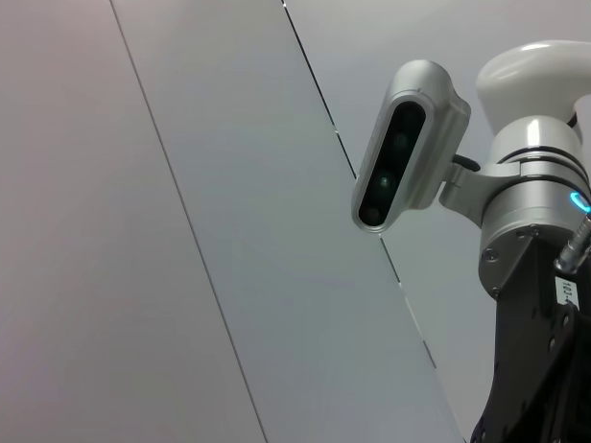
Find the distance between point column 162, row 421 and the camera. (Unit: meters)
roughly 0.502 meters
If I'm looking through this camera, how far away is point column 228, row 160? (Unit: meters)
roughly 0.722 meters
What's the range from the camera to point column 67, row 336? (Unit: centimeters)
roughly 46.6 centimeters
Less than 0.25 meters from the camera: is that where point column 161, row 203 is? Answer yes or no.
no
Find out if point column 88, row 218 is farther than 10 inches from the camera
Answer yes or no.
yes
